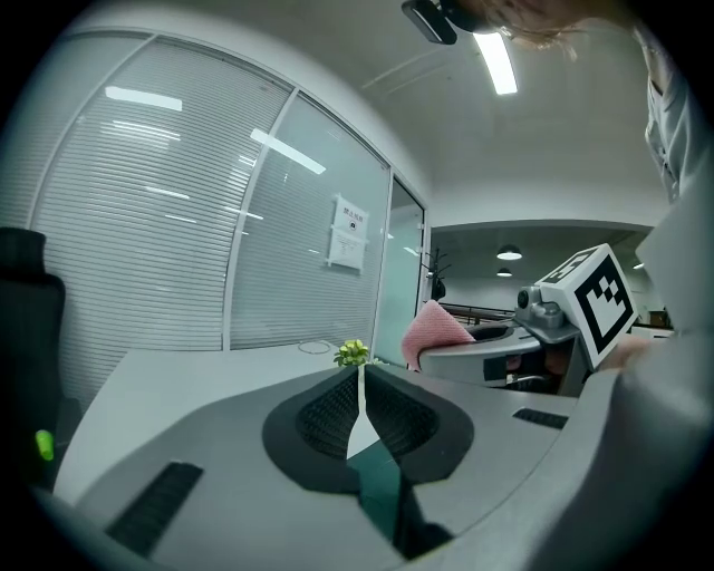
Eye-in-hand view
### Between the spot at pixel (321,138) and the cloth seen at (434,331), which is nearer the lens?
The cloth seen at (434,331).

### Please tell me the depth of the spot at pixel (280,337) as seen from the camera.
Roughly 82.8 cm.

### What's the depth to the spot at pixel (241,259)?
Roughly 66.4 cm.

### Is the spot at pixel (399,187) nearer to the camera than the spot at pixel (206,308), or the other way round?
The spot at pixel (206,308).

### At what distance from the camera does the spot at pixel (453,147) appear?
Roughly 195.7 cm.

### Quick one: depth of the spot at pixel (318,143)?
Roughly 86.2 cm.

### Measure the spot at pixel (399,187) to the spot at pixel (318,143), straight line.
Roughly 109.5 cm.

